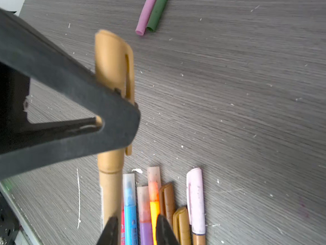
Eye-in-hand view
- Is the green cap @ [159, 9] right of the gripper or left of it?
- right
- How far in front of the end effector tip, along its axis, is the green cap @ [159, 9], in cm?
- approximately 23.7 centimeters
